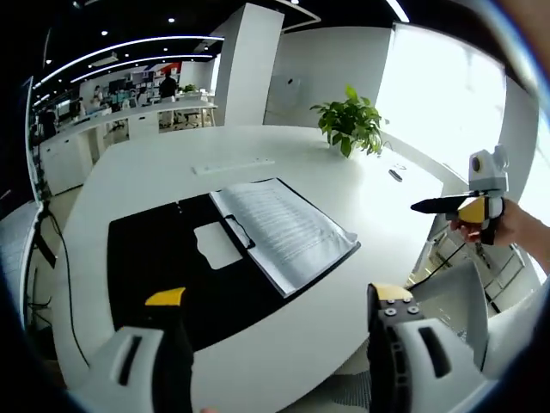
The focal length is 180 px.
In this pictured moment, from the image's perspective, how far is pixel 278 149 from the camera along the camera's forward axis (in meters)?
0.79

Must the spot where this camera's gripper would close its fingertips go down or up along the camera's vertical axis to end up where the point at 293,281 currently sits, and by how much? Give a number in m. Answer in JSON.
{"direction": "down", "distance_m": 0.061}

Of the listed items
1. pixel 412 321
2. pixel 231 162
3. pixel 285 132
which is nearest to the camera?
pixel 412 321

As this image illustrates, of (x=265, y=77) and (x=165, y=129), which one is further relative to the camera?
(x=165, y=129)

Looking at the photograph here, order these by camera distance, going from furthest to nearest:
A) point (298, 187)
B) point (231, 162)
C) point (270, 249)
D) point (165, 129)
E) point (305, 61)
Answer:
point (165, 129)
point (305, 61)
point (231, 162)
point (298, 187)
point (270, 249)

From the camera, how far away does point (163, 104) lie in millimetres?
2128

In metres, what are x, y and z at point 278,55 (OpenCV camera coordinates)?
(0.014, -3.148, 2.805)

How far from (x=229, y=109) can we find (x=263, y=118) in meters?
0.82

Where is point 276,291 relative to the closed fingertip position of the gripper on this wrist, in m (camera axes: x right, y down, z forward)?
(-0.005, 0.073, 0.144)

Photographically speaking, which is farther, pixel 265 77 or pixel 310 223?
pixel 265 77

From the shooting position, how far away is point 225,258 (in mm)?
293

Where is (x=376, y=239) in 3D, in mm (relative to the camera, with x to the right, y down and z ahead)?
(246, 82, 395)

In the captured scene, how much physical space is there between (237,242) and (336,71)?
3.02 metres

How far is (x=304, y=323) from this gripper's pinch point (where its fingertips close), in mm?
156

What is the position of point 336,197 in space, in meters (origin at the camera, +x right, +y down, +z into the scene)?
(0.178, -0.028, 0.525)

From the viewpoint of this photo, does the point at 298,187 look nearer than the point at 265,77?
Yes

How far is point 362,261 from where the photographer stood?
33.3 centimetres

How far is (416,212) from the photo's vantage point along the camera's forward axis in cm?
55.3

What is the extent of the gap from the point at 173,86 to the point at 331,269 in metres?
4.82

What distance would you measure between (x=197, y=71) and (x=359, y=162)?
21.962ft

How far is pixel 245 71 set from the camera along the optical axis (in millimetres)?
2224

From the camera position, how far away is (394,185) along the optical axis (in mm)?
733

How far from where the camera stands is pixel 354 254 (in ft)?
1.14

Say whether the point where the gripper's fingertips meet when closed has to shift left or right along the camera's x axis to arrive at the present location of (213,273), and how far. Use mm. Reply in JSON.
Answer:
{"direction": "left", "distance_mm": 106}

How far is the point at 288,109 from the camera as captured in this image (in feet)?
10.12

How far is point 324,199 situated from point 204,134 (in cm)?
71.0

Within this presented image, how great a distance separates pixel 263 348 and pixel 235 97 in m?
3.02
